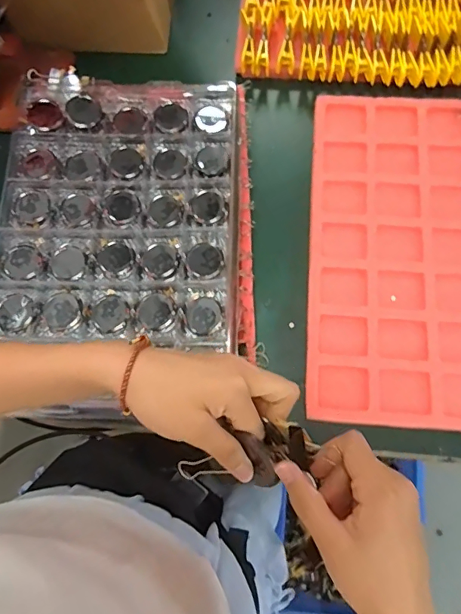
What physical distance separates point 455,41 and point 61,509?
821 millimetres

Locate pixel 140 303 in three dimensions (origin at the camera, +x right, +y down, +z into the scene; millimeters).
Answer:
(-109, -5, 568)

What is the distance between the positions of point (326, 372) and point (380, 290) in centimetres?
13.9

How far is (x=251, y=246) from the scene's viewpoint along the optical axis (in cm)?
65.9

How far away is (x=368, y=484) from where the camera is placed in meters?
0.284

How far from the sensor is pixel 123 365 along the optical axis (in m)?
0.304

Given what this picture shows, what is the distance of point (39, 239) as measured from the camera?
59.6cm

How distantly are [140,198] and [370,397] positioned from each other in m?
0.397

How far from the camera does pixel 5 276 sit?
0.573 m

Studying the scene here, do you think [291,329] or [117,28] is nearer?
[291,329]

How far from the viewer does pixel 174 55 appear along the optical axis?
2.607 ft

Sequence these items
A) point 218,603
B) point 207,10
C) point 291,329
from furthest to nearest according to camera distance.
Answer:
point 207,10
point 291,329
point 218,603

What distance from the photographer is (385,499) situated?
27.7 centimetres

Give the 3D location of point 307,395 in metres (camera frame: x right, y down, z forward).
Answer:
(0.100, 0.114, 0.597)

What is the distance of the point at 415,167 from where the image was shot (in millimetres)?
681

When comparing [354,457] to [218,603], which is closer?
[354,457]

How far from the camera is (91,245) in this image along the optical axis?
593 millimetres

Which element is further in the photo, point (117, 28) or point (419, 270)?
point (117, 28)

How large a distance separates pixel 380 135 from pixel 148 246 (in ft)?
1.322

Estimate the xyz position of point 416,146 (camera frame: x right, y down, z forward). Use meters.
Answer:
(0.288, -0.249, 0.690)

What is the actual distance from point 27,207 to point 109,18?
0.337 m

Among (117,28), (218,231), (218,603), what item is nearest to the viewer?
(218,603)

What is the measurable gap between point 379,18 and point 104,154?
1.617 feet
